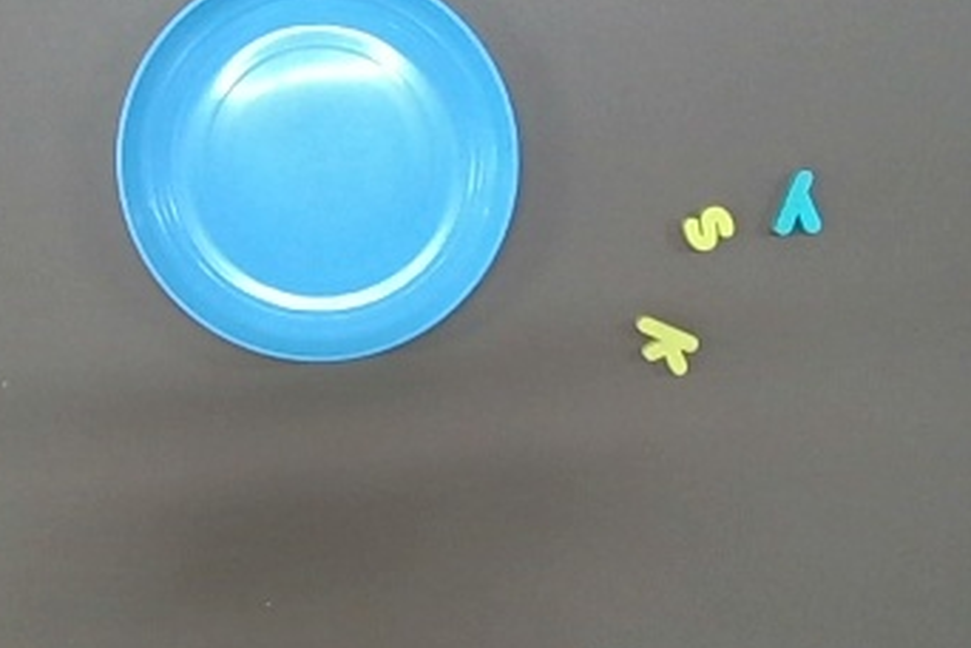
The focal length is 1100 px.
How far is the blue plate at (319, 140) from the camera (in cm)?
54.0
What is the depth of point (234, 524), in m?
0.589
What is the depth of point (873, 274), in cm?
56.9
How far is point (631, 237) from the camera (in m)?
0.568
